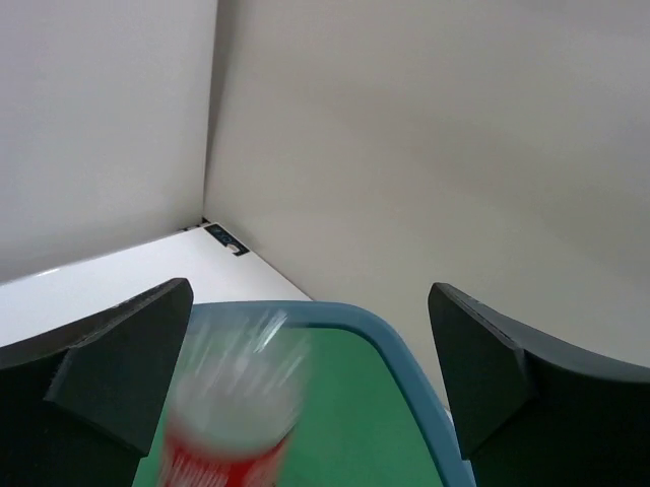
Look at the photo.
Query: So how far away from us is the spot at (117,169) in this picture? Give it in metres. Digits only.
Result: 0.661
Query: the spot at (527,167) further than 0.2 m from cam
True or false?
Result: true
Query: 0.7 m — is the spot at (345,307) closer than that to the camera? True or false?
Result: true
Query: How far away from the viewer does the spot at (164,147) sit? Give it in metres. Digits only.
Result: 0.709
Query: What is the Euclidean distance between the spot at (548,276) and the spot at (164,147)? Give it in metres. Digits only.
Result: 0.639
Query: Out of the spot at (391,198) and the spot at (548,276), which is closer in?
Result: spot at (548,276)
